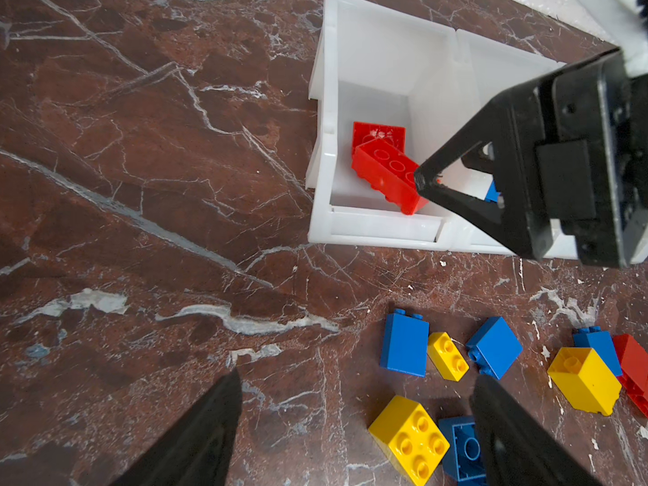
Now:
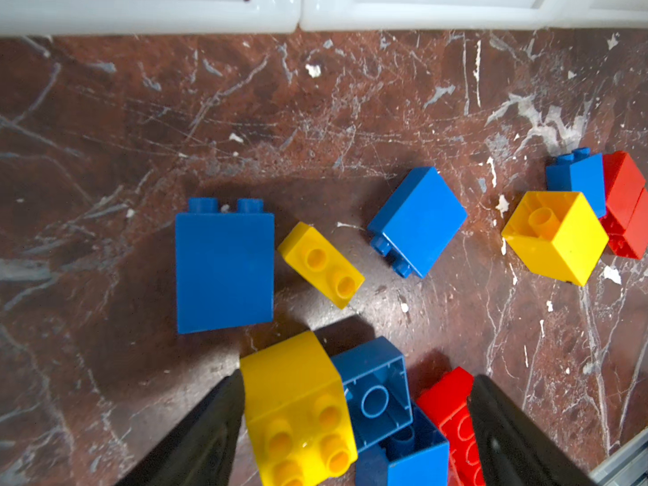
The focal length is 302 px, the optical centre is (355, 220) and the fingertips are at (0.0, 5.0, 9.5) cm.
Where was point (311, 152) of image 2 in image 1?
[440, 299]
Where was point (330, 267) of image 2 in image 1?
[454, 355]
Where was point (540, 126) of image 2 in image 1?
[564, 308]
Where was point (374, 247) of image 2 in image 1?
[471, 355]
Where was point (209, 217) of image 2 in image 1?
[405, 317]
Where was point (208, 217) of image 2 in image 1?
[405, 317]
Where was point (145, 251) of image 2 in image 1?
[370, 329]
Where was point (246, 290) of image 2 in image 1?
[415, 354]
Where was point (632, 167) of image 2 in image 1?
[637, 345]
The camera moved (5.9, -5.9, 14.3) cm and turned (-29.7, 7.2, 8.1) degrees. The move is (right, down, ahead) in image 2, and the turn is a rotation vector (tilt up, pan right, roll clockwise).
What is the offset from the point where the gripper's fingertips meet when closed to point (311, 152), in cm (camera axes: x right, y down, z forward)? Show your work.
Same point in image 1: (440, 299)
Lens distortion: small
With the camera's turn undone = (440, 299) rotated by (29.7, -7.2, -8.1) degrees = (399, 129)
Disparity in x = 399 - 311 = 88 px
Pixels from centre = 399 - 355 = 44 px
Depth = (focal length * move right - pixels from centre * move ahead) / disparity = (302 * 5.9 - 44 * 14.3) / 88 = (1781.8 - 629.2) / 88 = 1152.6 / 88 = 13.1 cm
Right of the camera: about -1.9 cm
Down from the camera: about -2.7 cm
From the fingertips = (right, down, depth) - fingertips = (-1.9, -2.7, 13.1) - (0.0, 5.0, 9.5) = (-1.9, -7.7, 3.6) cm
If I closed now, would that point be between the fingertips? no
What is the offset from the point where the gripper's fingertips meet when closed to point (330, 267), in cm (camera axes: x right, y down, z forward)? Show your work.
Same point in image 1: (454, 355)
Lens distortion: small, but non-square pixels can throw off triangulation
Estimated depth: about 11.7 cm
Right of the camera = (x - centre x) * depth / focal length = (330 - 355) * 11.7 / 302 = -1.0 cm
Down from the camera = (y - centre y) * depth / focal length = (267 - 220) * 11.7 / 302 = 1.8 cm
From the fingertips = (right, down, depth) - fingertips = (-1.0, 1.8, 11.7) - (0.0, 5.0, 9.5) = (-1.0, -3.2, 2.2) cm
If I closed now, would that point be between the fingertips? no
